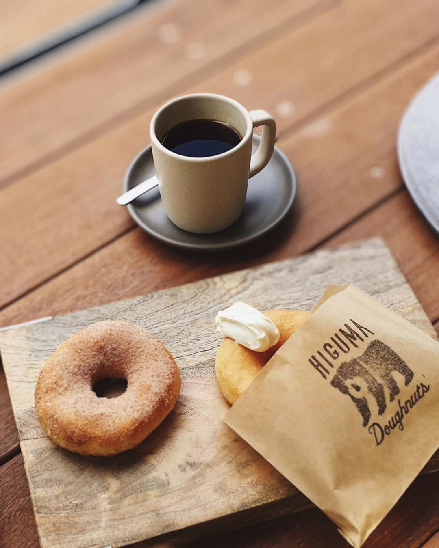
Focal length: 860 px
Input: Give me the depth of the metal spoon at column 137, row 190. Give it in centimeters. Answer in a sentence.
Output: That's 73.6 cm.
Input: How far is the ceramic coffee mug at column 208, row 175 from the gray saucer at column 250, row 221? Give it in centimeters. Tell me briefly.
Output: Estimated: 8.2 cm.
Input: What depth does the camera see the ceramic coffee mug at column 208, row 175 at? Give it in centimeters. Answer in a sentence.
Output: It's 65.9 cm away.
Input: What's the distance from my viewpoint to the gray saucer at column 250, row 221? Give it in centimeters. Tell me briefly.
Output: Around 72.7 cm.
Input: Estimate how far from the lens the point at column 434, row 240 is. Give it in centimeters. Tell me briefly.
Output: Looks like 74.3 cm.
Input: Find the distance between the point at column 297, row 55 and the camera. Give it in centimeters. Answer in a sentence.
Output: That's 87.3 cm.
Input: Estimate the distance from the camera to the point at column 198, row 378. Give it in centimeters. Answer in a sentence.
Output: The depth is 65.1 cm.
